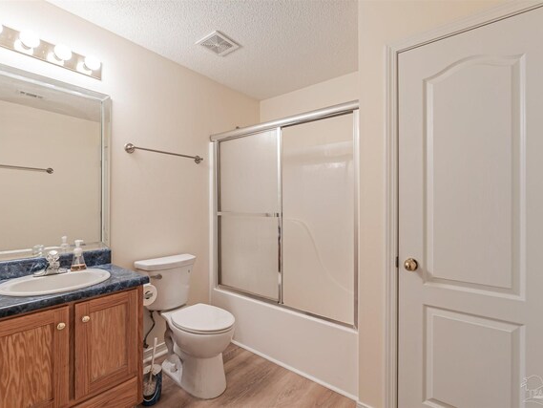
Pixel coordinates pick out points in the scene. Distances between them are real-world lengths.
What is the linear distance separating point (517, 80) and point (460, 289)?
0.96m

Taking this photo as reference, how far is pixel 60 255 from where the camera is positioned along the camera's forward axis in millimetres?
1823

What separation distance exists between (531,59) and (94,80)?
2410mm

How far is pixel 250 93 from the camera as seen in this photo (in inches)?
126

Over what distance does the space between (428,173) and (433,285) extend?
21.8 inches

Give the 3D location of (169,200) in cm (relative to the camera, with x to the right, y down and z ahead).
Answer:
(-83, -3, 247)

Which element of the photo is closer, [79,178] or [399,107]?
[399,107]

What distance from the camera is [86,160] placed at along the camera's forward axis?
2002 millimetres

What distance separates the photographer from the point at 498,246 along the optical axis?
1.36 m

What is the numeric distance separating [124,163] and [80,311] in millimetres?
1093

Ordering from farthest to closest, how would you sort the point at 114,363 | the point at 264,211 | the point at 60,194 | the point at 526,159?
the point at 264,211 → the point at 60,194 → the point at 114,363 → the point at 526,159

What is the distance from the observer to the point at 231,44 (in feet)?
7.41

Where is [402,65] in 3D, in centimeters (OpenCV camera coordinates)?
(68, -72, 159)

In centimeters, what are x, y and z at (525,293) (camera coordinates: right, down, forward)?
(109, 38, 131)

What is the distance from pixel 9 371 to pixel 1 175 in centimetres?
102

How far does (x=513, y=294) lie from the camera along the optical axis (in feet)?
4.38

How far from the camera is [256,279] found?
257 centimetres

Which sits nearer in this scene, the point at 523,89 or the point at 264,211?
the point at 523,89

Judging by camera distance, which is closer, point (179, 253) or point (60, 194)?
point (60, 194)

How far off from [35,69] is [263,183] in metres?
1.64

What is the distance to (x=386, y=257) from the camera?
163cm

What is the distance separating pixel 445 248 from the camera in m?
1.48

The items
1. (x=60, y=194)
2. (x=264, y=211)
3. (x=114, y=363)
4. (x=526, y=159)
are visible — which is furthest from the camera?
(x=264, y=211)
